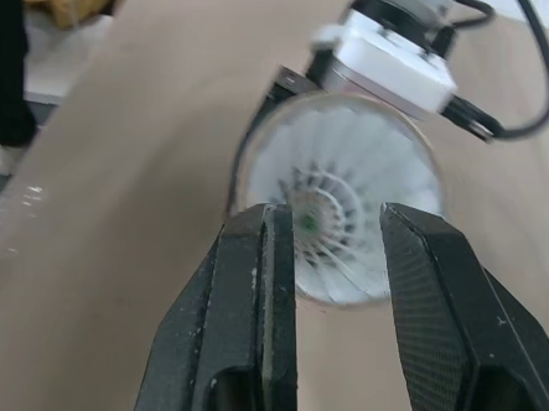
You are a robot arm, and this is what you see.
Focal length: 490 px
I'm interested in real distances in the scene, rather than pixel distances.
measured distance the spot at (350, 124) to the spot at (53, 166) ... 215 millimetres
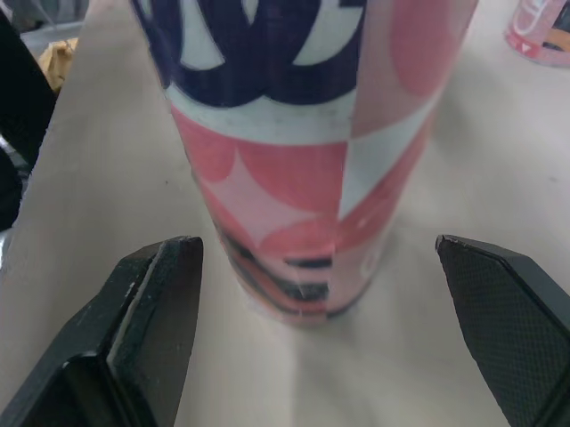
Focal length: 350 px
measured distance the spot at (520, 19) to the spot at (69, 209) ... 306 millimetres
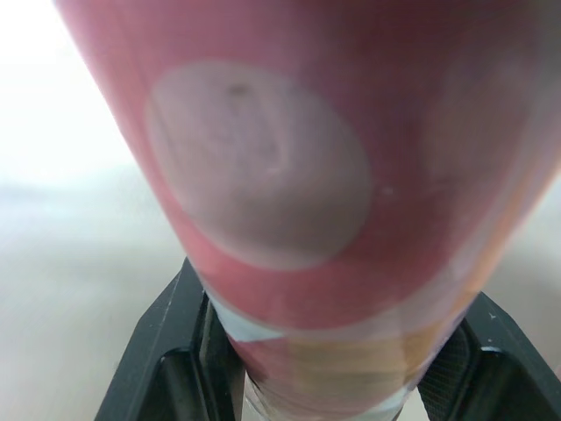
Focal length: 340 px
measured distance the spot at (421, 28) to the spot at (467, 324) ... 52 millimetres
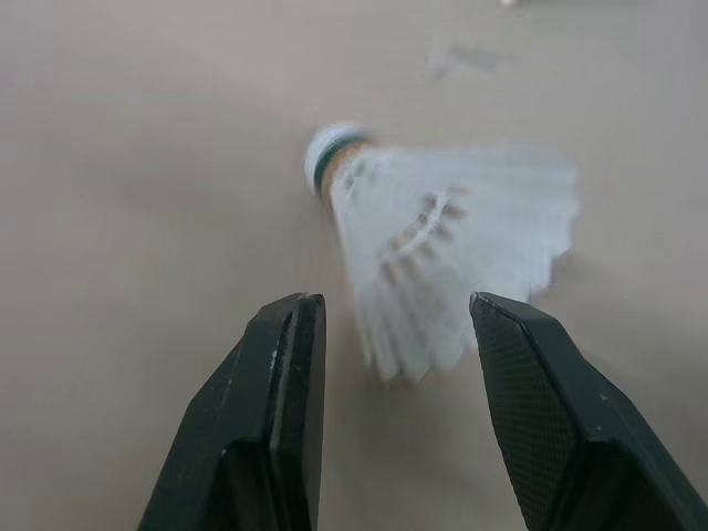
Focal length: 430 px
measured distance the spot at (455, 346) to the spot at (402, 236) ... 37 millimetres
